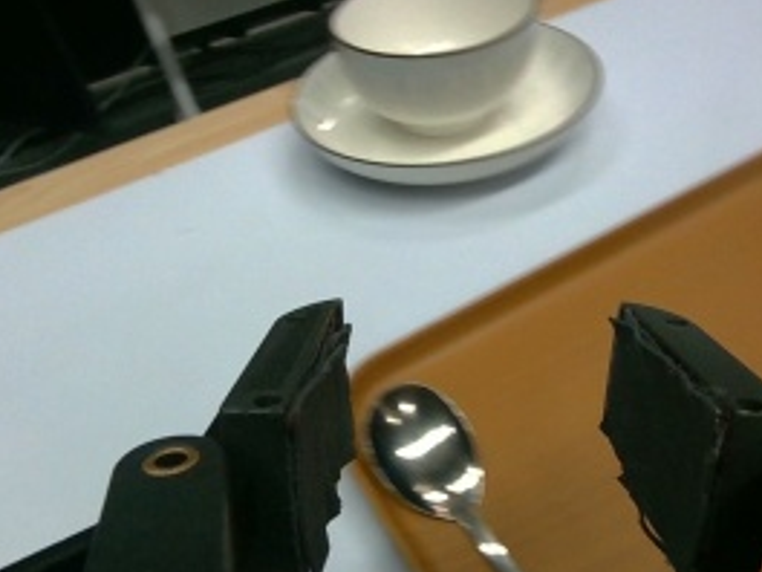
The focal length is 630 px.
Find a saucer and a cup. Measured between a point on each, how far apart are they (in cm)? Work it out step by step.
Saucer: at (440, 166), depth ≈ 31.3 cm
Cup: at (460, 50), depth ≈ 30.3 cm
Offset in the image plane ≈ 5.5 cm
Depth offset = 31.3 − 30.3 = 1.0 cm
Straight-line distance = √(offset in the image plane² + depth offset²) = √(5.5² + 1.0²) = 5.6 cm
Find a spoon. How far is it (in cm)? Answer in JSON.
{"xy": [422, 446], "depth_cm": 23.5}
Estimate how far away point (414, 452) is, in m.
0.233
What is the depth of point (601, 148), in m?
0.361
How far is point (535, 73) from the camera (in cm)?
39.0
